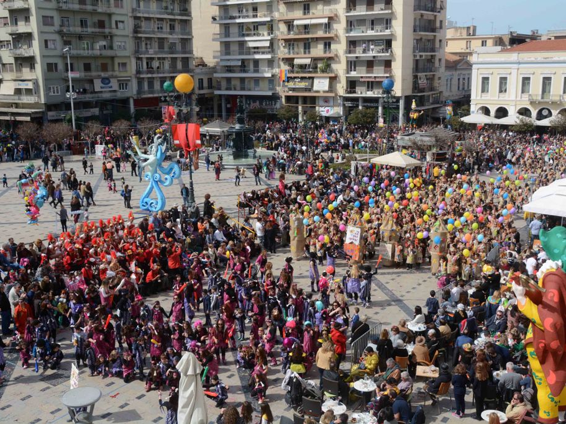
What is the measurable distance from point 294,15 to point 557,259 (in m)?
54.8

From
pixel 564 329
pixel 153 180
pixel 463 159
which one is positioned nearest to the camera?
pixel 564 329

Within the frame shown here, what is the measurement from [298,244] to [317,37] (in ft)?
142

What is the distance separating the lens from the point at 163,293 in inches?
680

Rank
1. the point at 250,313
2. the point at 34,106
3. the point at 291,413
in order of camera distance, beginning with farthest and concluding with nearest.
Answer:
the point at 34,106
the point at 250,313
the point at 291,413

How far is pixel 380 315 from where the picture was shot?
15.3 metres

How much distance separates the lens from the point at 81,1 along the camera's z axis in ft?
174

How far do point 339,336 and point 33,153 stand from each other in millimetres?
37299

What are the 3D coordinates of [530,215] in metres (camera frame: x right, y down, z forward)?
(9.75, 0.15, 22.83)

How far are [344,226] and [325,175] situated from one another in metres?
10.6

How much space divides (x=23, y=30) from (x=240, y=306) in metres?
44.4

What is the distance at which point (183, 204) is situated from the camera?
87.2 feet

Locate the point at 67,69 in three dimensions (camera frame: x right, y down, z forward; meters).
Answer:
(-19.48, -12.91, 52.69)

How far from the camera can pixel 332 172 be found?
30.6 meters

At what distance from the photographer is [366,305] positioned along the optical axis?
15.9 meters

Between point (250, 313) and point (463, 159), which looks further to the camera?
point (463, 159)

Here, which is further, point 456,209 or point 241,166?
point 241,166

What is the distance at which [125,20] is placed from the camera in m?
57.4

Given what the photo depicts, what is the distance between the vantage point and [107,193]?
3089 cm

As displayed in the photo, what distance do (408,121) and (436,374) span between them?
4828cm

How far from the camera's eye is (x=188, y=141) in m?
25.7

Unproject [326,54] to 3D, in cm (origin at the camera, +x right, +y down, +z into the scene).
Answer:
(438, -1581, 5844)

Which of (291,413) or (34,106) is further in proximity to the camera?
(34,106)
